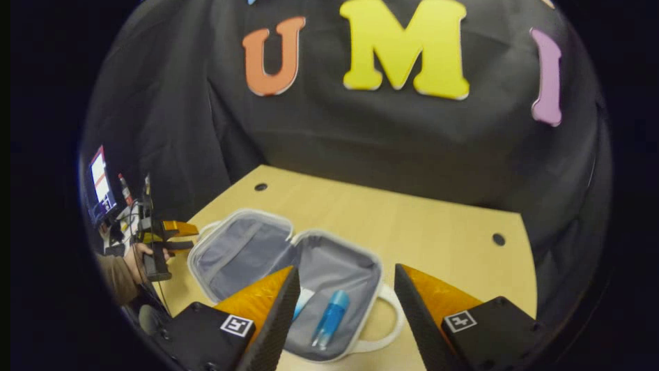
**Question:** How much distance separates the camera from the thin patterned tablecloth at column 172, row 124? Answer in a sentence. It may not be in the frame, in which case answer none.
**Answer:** none

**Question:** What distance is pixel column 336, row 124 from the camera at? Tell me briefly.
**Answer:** 65.6 cm, roughly.

